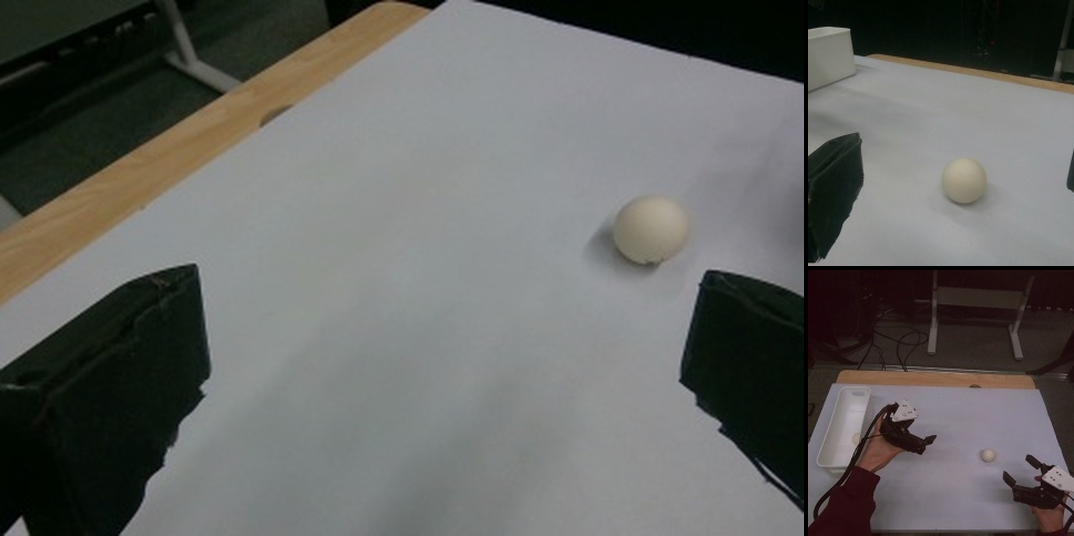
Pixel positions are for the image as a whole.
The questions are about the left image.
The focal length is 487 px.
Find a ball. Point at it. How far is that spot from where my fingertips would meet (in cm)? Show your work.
Where the fingertips would meet: pixel (441, 301), depth ~ 11.4 cm
Ball: pixel (650, 228), depth ~ 26.5 cm
Ahead = object depth - fingertip depth = 26.5 - 11.4 = 15.1 cm
Right of the fingertips ~ 12.8 cm
Down from the fingertips ~ -2.9 cm
Straight-line distance = sqrt(ahead**2 + right**2 + down**2) = sqrt(15.1**2 + 12.8**2 + (-2.9)**2) = 20.0 cm
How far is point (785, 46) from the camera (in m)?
0.458
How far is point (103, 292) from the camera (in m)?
0.300
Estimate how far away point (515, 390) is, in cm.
24.5
